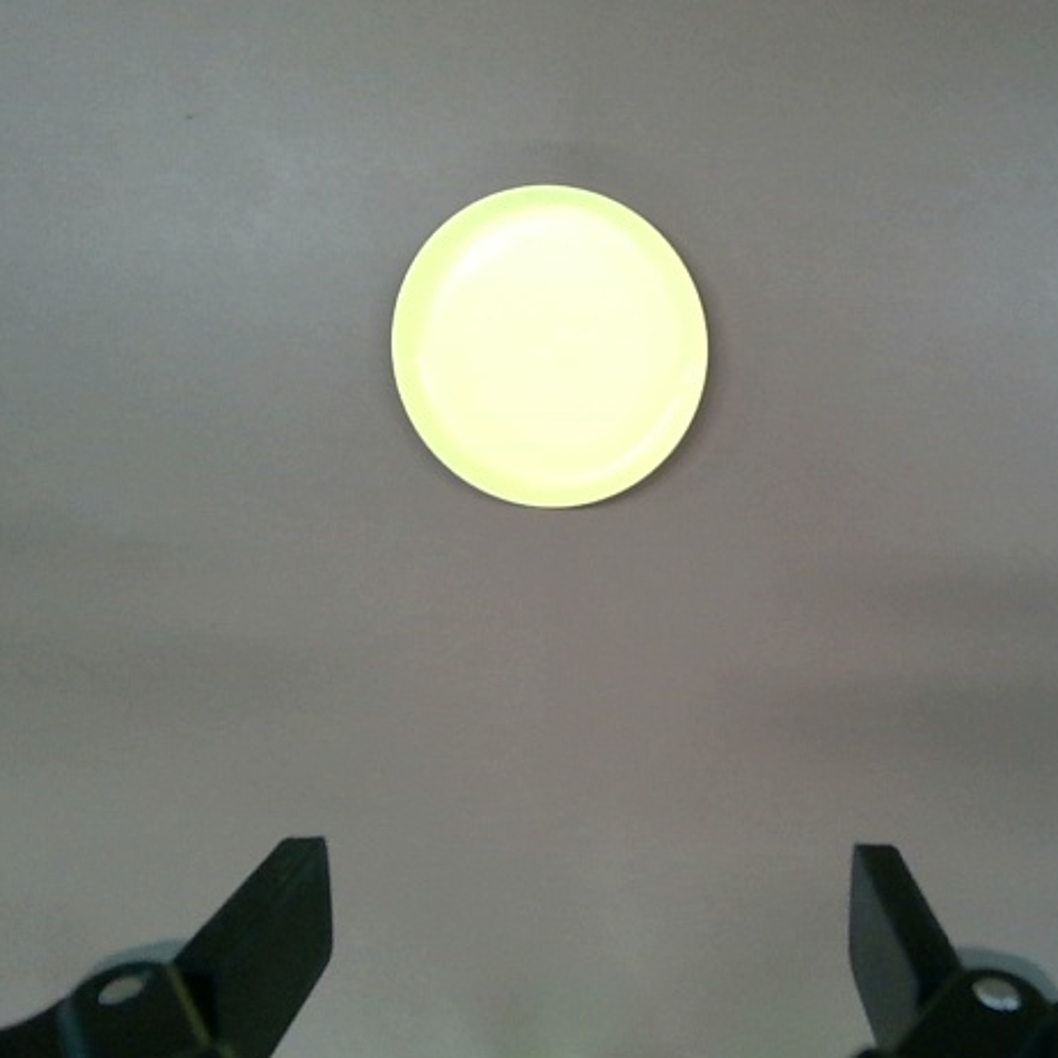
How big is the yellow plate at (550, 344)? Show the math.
Actual size ≈ 18.6 cm
Edge pixels: (549, 186), (549, 507)
Size in the image = 507 - 186 = 321 px
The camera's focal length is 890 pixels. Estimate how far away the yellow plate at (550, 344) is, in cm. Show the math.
Depth = focal length · actual size / size in the image = 890 · 18.6 / 321 = 51.6 cm
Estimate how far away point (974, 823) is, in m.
0.60
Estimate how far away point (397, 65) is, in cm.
50.3
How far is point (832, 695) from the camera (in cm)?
57.8
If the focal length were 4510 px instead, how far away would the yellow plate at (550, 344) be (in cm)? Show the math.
Depth = focal length · actual size / size in the image = 4510 · 18.6 / 321 = 261.3 cm
